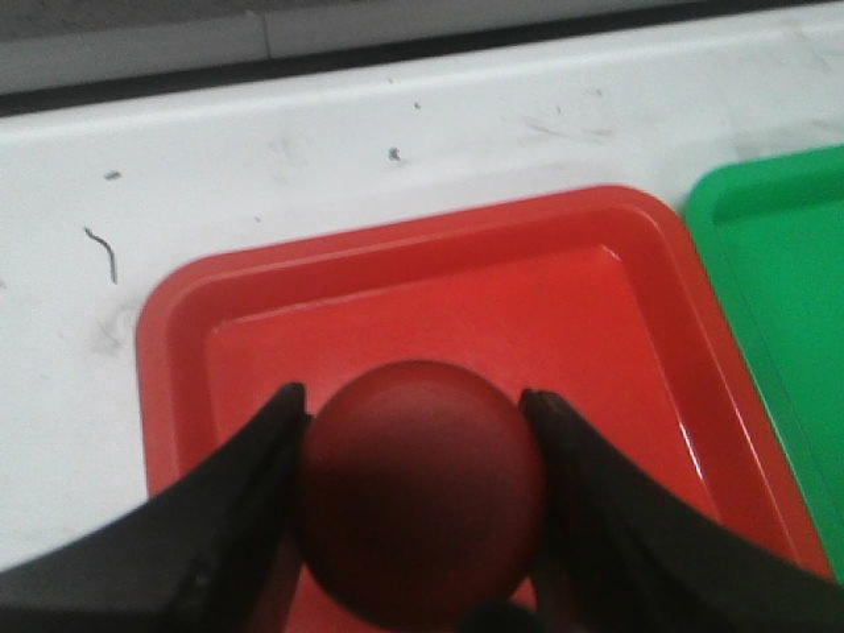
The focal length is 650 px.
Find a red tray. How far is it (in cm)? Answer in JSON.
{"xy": [575, 296], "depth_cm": 33.3}
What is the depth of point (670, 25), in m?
0.408
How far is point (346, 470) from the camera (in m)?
0.098
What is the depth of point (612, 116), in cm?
37.7
